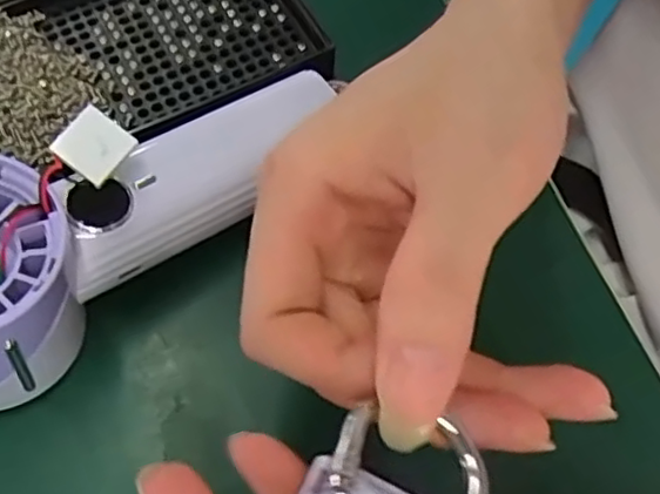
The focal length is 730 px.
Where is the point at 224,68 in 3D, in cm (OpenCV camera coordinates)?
(-4.3, -7.3, 29.2)

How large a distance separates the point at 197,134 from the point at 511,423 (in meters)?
0.142

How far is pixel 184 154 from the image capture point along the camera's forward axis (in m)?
0.249

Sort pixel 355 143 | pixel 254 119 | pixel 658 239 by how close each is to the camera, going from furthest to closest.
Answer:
pixel 658 239 → pixel 254 119 → pixel 355 143

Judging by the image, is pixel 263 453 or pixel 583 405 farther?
pixel 583 405

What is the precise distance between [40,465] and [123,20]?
0.593 ft

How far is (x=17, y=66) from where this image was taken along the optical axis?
0.884 feet

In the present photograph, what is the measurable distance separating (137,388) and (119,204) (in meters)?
0.063

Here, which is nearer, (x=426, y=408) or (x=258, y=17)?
(x=426, y=408)

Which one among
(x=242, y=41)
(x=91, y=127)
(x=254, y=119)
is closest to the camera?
(x=91, y=127)

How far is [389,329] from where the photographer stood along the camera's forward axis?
15.9 centimetres

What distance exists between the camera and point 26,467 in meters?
0.234

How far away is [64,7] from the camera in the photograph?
0.982ft

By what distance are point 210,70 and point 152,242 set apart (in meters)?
0.090

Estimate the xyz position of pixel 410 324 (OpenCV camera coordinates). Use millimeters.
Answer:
(17, 16, 159)

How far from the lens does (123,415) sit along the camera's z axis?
240 mm

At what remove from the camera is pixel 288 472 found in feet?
0.509

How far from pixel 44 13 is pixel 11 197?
0.114m

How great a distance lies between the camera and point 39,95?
0.870 ft

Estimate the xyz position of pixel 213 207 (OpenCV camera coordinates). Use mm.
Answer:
(-40, -14, 245)

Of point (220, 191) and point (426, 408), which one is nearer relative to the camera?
point (426, 408)

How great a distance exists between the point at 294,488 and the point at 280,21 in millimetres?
211

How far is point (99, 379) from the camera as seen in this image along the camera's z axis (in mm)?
245
